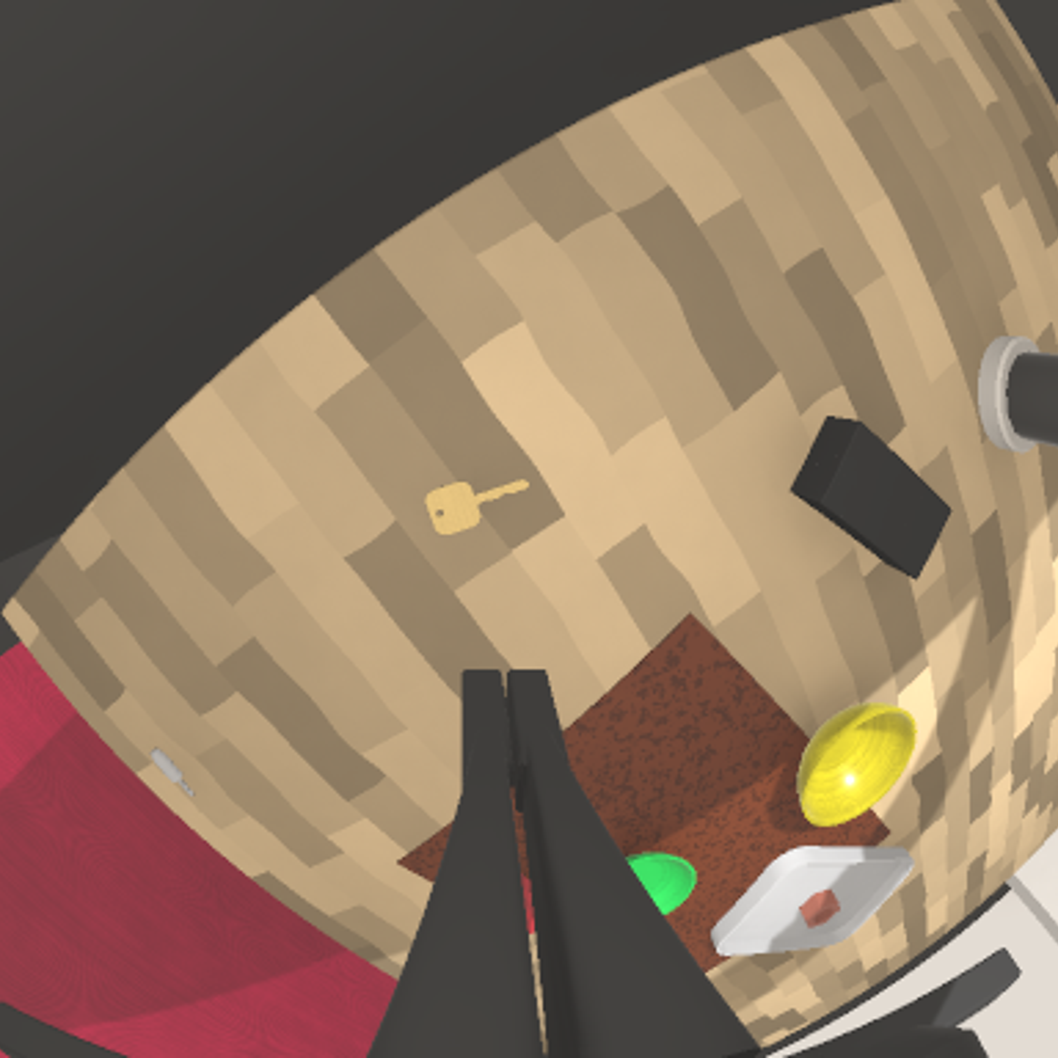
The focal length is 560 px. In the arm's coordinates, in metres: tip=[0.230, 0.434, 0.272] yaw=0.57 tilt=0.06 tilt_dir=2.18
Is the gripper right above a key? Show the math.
Key: at (464, 505)
Where the gripper would land: (475, 497)
Offset right in the image: about -0.005 m
Offset up in the image: about -0.005 m
Image right, in the arm's axes = (cos(yaw), sin(yaw)) = (cos(0.57), sin(0.57)) = (0.842, 0.540)
Image up, in the arm's axes = (-sin(yaw), cos(yaw)) = (-0.540, 0.842)
Move = offset right * image right + offset up * image up = -0.005 * (0.842, 0.540) + (-0.005) * (-0.540, 0.842) = (-0.002, -0.007) m
Goal = tip + move = (0.230, 0.434) + (-0.002, -0.007) = (0.228, 0.427) m
Distance to move = sqrt((-0.002)^2 + (-0.007)^2) = 0.007 m
Lined up (within 0.02 m)? 0.007 < 0.02, so yes
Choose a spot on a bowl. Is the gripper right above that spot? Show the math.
Bowl: at (855, 761)
Where the gripper would land: (475, 497)
Offset right in the image: about 0.314 m
Offset up in the image: about -0.210 m
Image right, in the arm's axes = (cos(yaw), sin(yaw)) = (cos(0.57), sin(0.57)) = (0.842, 0.540)
Image up, in the arm's axes = (-sin(yaw), cos(yaw)) = (-0.540, 0.842)
Move = offset right * image right + offset up * image up = 0.314 * (0.842, 0.540) + (-0.210) * (-0.540, 0.842) = (0.378, -0.007) m
Goal = tip + move = (0.230, 0.434) + (0.378, -0.007) = (0.608, 0.427) m
Distance to move = sqrt(0.378^2 + (-0.007)^2) = 0.378 m
Lined up (within 0.02 m)? 0.378 >= 0.02, so no
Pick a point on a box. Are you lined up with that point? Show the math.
Box: at (872, 494)
Where the gripper would land: (475, 497)
Offset right in the image: about 0.232 m
Offset up in the image: about 0.013 m
Image right, in the arm's axes = (cos(yaw), sin(yaw)) = (cos(0.57), sin(0.57)) = (0.842, 0.540)
Image up, in the arm's axes = (-sin(yaw), cos(yaw)) = (-0.540, 0.842)
Move = offset right * image right + offset up * image up = 0.232 * (0.842, 0.540) + 0.013 * (-0.540, 0.842) = (0.188, 0.136) m
Goal = tip + move = (0.230, 0.434) + (0.188, 0.136) = (0.418, 0.570) m
Distance to move = sqrt(0.188^2 + 0.136^2) = 0.232 m
Lined up (within 0.02 m)? 0.232 >= 0.02, so no
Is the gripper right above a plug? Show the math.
Plug: at (169, 767)
Where the gripper would land: (475, 497)
Offset right in the image: about -0.218 m
Offset up in the image: about -0.197 m
Image right, in the arm's axes = (cos(yaw), sin(yaw)) = (cos(0.57), sin(0.57)) = (0.842, 0.540)
Image up, in the arm's axes = (-sin(yaw), cos(yaw)) = (-0.540, 0.842)
Move = offset right * image right + offset up * image up = -0.218 * (0.842, 0.540) + (-0.197) * (-0.540, 0.842) = (-0.077, -0.284) m
Goal = tip + move = (0.230, 0.434) + (-0.077, -0.284) = (0.153, 0.150) m
Distance to move = sqrt((-0.077)^2 + (-0.284)^2) = 0.294 m
Lined up (within 0.02 m)? 0.294 >= 0.02, so no
